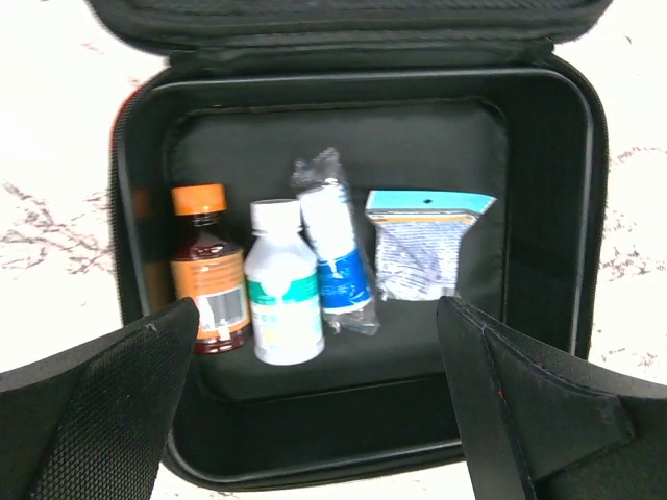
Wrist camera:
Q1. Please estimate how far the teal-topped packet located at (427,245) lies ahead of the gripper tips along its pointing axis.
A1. 3.7 inches

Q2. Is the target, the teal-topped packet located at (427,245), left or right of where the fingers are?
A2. right

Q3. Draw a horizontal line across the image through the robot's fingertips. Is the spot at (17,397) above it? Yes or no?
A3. no

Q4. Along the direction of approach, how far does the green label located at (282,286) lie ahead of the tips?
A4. 2.4 inches

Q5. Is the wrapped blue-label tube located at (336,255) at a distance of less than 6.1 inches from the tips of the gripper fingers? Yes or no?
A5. yes

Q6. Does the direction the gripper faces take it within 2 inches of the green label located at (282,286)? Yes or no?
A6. no

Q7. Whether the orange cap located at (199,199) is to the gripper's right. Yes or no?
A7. no

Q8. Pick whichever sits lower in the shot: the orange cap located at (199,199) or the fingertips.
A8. the fingertips

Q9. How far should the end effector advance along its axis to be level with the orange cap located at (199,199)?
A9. 3.7 inches

